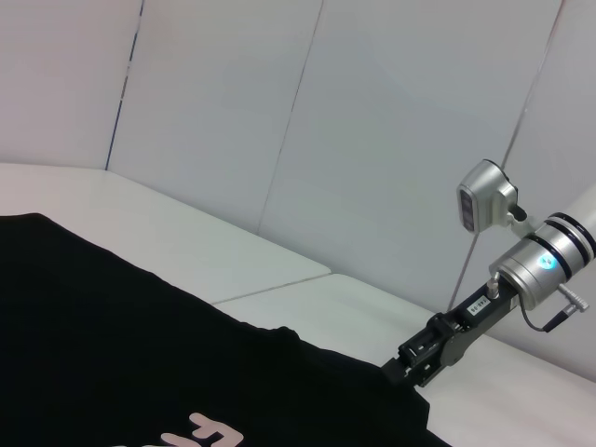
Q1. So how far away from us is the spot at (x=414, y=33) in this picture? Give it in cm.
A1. The depth is 88.2 cm.

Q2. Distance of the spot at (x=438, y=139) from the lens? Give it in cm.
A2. It's roughly 88.0 cm from the lens.

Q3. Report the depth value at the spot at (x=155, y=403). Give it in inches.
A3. Estimated at 17.2 in.

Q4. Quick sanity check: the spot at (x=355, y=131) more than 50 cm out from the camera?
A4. yes

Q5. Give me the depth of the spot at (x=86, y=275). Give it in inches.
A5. Maybe 24.8 in.

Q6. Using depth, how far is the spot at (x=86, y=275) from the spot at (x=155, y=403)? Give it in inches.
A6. Straight line: 9.6 in.

